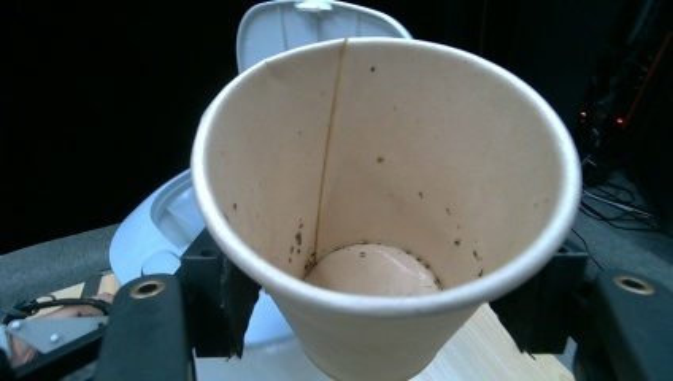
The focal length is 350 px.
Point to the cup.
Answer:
(386, 208)

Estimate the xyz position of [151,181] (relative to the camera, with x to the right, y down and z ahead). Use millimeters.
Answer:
(-764, -35, 1425)

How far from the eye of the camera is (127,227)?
0.238 m

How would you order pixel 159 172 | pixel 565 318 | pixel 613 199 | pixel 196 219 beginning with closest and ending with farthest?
pixel 565 318 < pixel 196 219 < pixel 159 172 < pixel 613 199

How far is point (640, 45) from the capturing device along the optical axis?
1.495 meters

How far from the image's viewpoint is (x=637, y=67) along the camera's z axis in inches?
61.12

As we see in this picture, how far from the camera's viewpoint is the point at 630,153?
66.67 inches

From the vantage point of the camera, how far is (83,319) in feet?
1.005

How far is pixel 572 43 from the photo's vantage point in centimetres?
122.1

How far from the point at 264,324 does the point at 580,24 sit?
1.471m

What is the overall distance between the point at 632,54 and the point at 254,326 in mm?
2014

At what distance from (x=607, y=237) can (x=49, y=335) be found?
185.0 centimetres

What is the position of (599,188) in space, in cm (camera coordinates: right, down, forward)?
(134.9, -1.0, 175.4)

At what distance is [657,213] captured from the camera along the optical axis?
140.4cm

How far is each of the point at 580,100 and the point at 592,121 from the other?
390 millimetres

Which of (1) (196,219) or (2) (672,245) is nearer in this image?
(1) (196,219)

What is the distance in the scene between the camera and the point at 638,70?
156.0cm

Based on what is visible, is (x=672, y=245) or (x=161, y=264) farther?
(x=672, y=245)
